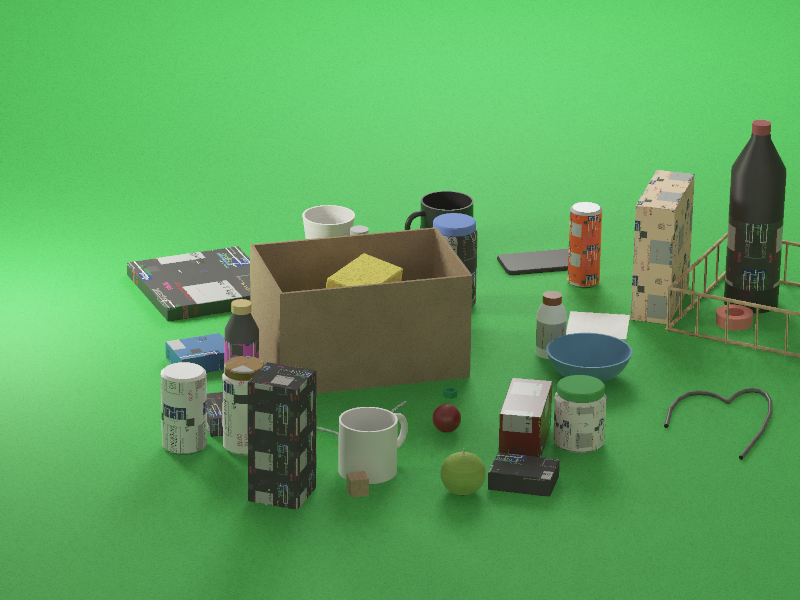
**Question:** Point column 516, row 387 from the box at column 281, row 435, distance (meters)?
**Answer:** ~0.42 m.

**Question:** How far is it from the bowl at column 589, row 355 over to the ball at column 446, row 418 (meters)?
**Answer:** ~0.35 m.

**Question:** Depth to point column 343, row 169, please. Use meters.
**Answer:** ~5.82 m.

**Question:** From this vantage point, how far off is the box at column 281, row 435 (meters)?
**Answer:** ~4.56 m.

